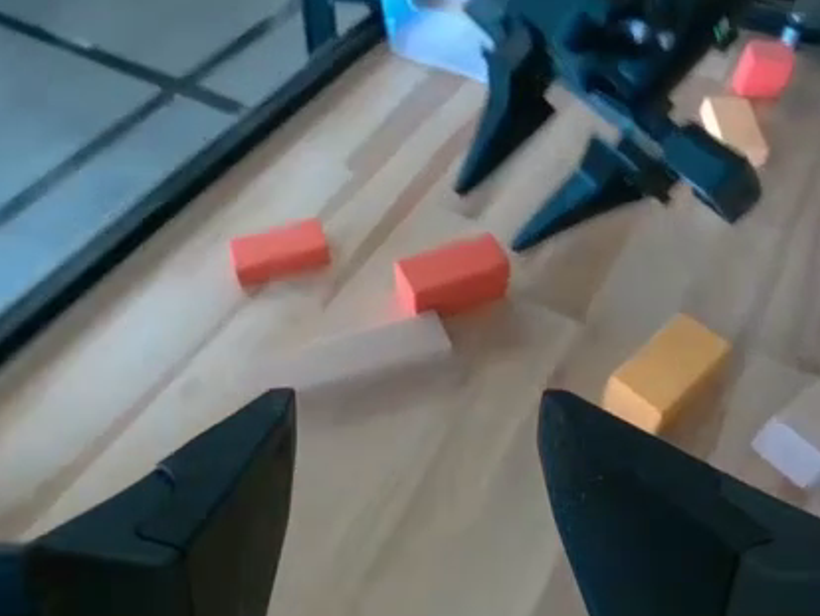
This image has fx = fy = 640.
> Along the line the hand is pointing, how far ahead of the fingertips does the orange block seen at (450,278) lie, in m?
0.250 metres
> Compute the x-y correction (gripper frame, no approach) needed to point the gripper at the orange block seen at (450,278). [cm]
right: 3.5 centimetres / down: 5.1 centimetres
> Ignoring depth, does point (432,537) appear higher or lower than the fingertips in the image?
lower
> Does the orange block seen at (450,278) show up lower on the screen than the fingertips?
no
